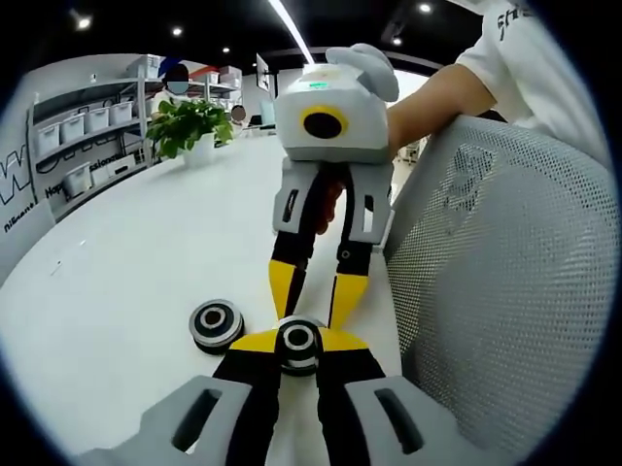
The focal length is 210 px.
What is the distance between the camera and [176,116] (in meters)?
0.56

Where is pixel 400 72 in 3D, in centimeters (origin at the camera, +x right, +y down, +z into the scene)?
(250.8, -439.6, 377.3)

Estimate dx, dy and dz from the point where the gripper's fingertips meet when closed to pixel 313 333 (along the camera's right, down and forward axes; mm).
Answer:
(0, 3, 4)

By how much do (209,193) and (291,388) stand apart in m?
0.41

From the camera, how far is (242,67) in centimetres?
384.2

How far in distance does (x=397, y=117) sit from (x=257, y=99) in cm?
586.0

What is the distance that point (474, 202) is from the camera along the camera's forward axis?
5.53 inches

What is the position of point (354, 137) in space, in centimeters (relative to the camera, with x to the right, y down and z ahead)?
(2.9, -6.1, 11.4)

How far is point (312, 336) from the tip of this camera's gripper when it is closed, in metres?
0.005

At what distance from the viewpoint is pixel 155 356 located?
0.11 m

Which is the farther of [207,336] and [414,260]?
[414,260]

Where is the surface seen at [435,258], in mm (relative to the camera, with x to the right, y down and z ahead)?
(122, 21, 168)

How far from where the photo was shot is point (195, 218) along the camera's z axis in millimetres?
307

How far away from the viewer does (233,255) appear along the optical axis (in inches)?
8.80

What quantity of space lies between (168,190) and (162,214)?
18.2 cm

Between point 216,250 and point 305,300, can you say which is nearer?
point 305,300

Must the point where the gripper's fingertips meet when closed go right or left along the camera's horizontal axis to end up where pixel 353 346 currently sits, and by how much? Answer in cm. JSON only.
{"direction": "right", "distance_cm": 1.8}

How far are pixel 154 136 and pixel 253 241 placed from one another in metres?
0.70

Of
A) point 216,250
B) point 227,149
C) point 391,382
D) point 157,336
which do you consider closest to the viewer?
point 391,382

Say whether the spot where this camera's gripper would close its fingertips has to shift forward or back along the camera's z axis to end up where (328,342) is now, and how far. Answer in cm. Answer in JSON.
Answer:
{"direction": "back", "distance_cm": 2.3}

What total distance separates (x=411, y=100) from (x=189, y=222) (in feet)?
1.20

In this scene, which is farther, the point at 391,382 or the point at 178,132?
the point at 178,132

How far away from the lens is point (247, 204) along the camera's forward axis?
346mm

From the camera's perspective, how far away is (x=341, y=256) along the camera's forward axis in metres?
0.14

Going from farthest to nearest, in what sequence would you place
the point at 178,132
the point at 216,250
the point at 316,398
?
the point at 178,132 → the point at 216,250 → the point at 316,398

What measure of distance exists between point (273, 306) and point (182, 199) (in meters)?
0.36

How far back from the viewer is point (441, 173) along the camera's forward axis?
0.19 metres
